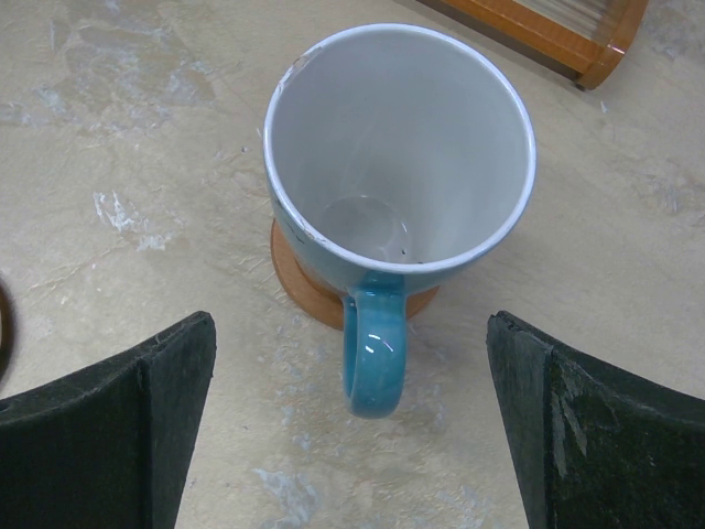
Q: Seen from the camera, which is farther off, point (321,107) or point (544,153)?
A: Point (544,153)
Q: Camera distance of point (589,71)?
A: 27.0 centimetres
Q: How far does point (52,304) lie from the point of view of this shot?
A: 22.0 centimetres
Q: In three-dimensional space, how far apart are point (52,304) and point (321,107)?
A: 15.8 centimetres
